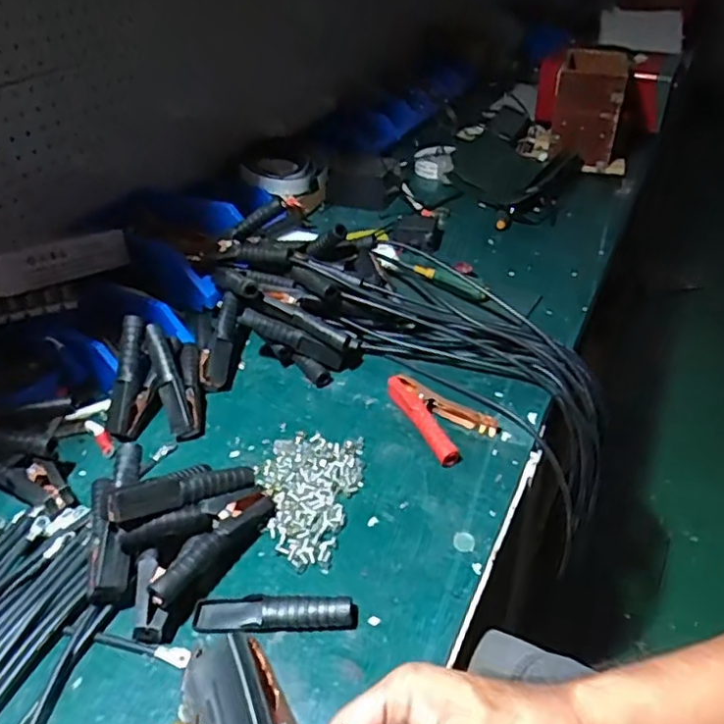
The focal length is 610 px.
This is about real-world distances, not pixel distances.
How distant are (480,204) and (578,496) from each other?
0.600 m

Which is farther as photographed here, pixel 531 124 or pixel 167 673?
pixel 531 124

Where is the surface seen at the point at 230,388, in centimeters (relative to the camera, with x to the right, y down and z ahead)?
(-16.7, 3.4, 77.5)

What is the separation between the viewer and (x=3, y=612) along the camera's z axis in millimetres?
545

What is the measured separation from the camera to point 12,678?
1.665ft

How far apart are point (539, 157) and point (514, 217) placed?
27.8cm

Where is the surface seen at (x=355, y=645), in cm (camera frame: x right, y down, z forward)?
(-0.5, 24.0, 51.7)

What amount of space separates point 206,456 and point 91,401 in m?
0.194

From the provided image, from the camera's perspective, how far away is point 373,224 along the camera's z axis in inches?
43.72

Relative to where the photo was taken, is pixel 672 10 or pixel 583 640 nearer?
pixel 583 640

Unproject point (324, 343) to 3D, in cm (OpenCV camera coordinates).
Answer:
(-4.7, -2.3, 76.3)

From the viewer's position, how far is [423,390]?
2.365ft

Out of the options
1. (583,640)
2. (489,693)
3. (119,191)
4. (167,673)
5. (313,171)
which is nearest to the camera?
(489,693)

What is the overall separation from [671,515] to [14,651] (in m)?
1.450

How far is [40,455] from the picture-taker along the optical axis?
63.1 cm

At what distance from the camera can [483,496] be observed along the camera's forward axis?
24.55 inches

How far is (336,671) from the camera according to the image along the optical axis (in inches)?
19.73

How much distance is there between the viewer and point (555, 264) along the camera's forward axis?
1084 millimetres

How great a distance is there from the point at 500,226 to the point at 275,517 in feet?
2.322

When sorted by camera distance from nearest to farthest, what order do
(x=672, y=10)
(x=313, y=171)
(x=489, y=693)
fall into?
(x=489, y=693) < (x=313, y=171) < (x=672, y=10)

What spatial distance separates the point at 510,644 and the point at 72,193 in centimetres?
81.8

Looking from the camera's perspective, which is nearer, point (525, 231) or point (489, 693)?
point (489, 693)

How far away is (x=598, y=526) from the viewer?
1421mm
